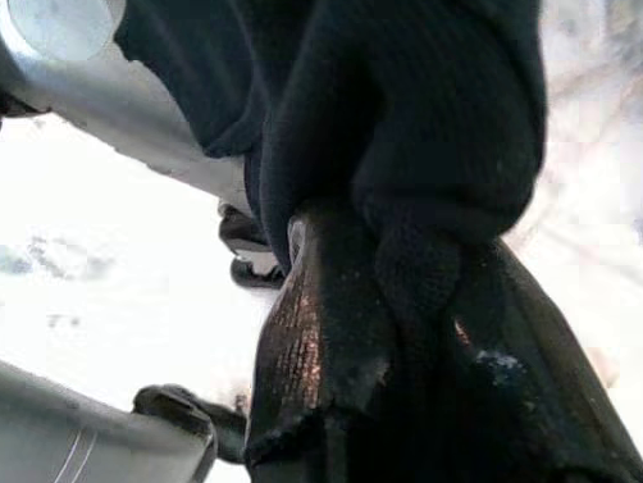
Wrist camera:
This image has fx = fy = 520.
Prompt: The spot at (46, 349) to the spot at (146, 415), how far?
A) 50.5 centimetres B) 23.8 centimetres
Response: A

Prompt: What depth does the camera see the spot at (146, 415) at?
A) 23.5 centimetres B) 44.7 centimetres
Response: B

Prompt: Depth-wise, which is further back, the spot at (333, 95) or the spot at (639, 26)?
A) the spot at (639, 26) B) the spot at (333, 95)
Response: A

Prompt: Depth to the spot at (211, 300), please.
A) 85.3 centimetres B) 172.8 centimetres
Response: A

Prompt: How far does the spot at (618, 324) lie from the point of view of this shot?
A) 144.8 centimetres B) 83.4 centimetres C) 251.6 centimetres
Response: B

